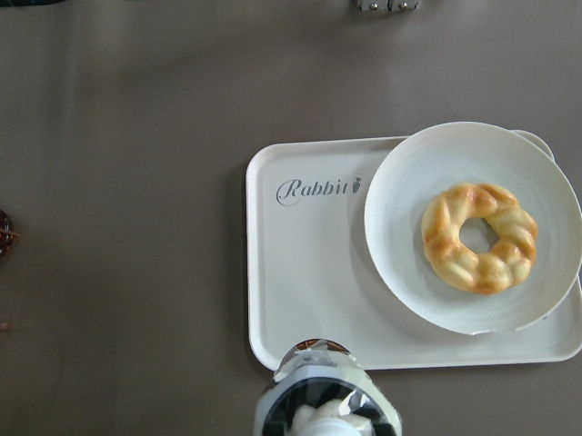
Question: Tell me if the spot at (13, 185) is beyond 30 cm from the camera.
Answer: Yep.

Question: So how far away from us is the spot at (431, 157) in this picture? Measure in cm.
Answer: About 42.2 cm.

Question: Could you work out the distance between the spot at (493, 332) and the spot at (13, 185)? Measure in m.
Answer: About 0.509 m.

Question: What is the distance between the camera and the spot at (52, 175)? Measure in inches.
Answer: About 17.7 in.

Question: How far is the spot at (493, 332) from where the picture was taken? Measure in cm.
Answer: About 38.7 cm.

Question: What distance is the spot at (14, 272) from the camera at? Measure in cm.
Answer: About 42.7 cm.

